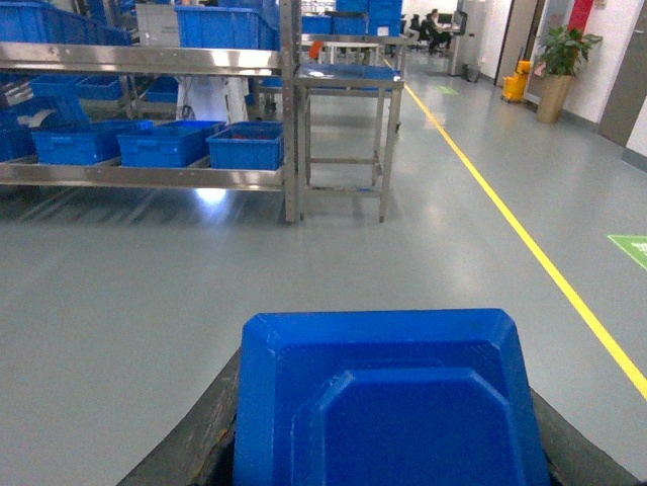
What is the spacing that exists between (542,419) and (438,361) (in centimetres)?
2.5

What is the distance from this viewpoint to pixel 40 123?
227.6cm

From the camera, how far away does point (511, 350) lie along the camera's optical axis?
0.066 meters

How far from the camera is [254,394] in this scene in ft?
0.211

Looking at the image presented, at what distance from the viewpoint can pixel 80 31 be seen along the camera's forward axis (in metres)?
1.937

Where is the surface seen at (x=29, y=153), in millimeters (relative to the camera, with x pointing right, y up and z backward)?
(-1611, 533, -2151)

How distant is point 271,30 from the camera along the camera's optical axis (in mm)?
1950

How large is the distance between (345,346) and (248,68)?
6.340ft

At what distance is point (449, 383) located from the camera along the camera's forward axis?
2.46 inches

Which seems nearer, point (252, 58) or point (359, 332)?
point (359, 332)

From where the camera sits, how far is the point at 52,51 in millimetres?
1719

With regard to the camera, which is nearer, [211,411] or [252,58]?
[211,411]

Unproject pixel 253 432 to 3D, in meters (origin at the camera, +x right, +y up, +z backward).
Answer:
(-0.012, -0.027, -0.062)

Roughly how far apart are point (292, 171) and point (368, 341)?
210.5 cm

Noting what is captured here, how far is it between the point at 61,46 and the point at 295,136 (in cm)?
107.1

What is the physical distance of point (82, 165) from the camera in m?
2.002

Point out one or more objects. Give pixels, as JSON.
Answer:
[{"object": "shelf", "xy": [142, 176]}]
